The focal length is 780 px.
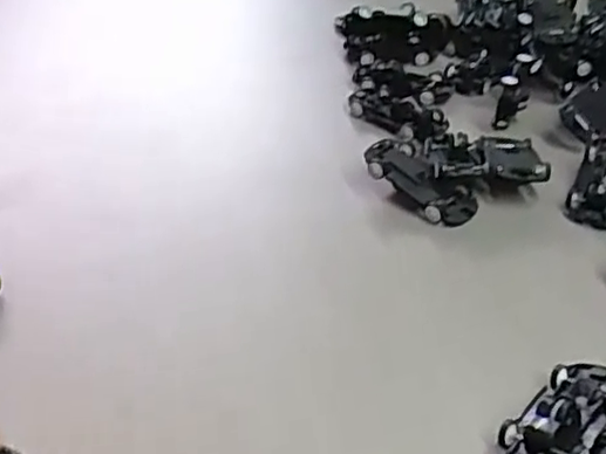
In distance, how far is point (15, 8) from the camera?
3.478ft

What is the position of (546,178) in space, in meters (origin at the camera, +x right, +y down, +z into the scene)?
(0.129, -0.026, 0.412)

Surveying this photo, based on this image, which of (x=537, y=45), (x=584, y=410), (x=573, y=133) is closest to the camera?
(x=584, y=410)

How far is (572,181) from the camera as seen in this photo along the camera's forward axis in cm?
41.9

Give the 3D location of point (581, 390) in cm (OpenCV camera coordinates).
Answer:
(10.8, 6.3, 30.2)

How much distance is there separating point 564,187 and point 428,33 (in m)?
0.178

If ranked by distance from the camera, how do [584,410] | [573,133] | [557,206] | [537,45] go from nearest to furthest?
[584,410], [557,206], [573,133], [537,45]

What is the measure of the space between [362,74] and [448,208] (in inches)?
5.89

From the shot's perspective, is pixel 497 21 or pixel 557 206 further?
pixel 497 21

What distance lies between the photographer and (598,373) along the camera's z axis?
309 mm

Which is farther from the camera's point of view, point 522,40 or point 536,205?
point 522,40

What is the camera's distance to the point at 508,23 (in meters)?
0.532

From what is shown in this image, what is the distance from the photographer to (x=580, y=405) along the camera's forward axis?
0.293 meters

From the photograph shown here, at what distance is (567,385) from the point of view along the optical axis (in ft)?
1.003

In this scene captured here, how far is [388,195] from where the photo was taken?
0.414 metres

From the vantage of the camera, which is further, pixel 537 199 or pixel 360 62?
pixel 360 62

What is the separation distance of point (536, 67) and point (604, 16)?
0.310 ft

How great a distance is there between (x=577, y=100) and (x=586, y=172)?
0.238 feet

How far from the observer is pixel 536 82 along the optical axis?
0.498 m

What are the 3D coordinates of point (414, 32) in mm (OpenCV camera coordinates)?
(77, -135, 540)

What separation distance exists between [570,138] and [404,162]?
4.43 inches

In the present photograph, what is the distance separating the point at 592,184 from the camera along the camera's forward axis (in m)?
0.405

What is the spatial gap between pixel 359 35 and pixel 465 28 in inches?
3.10
